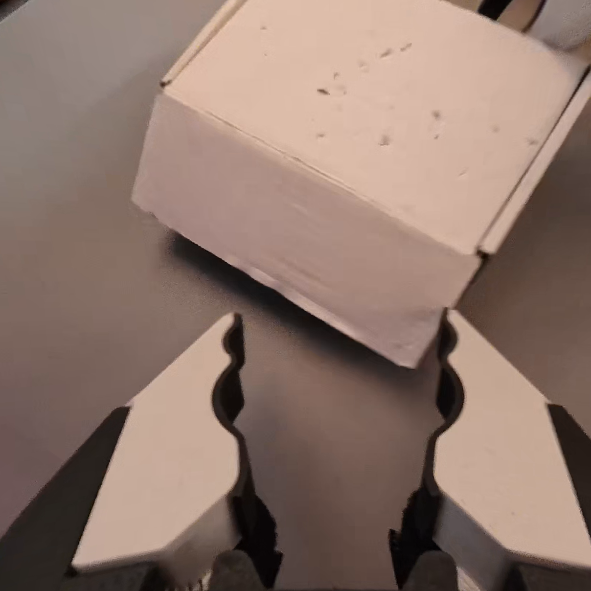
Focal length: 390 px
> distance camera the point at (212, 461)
Looks like 7.6 centimetres.
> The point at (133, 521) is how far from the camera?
That's 6.5 centimetres.
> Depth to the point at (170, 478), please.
Roughly 7.3 centimetres.
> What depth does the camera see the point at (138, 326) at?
Estimated at 20.4 centimetres.
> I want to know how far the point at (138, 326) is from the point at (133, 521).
About 14.9 centimetres.
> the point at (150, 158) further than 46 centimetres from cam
no
